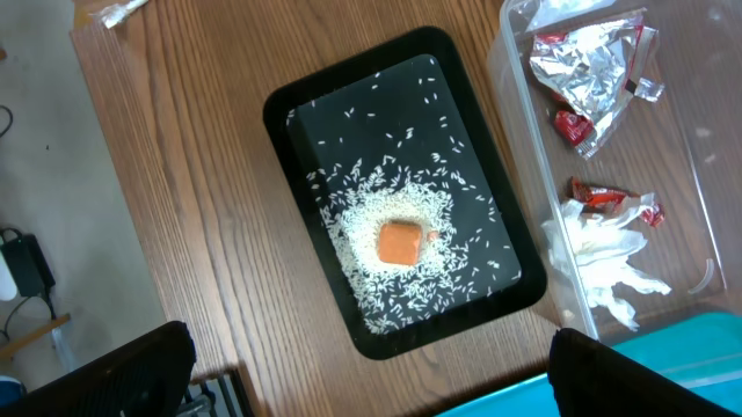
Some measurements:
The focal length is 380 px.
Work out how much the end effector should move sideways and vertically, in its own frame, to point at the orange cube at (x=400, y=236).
To line the gripper up with the orange cube at (x=400, y=236) in its own frame, it should move 2.7 cm right and 10.7 cm down.
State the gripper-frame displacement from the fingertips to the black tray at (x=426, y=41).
To get to the black tray at (x=426, y=41): 5.3 cm right, 5.9 cm up and 33.1 cm forward.
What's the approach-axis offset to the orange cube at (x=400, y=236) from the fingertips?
23.7 cm forward.
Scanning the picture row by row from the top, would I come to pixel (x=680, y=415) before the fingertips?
No.
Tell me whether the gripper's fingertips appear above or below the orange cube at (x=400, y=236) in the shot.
The gripper's fingertips appear below the orange cube at (x=400, y=236) in the shot.
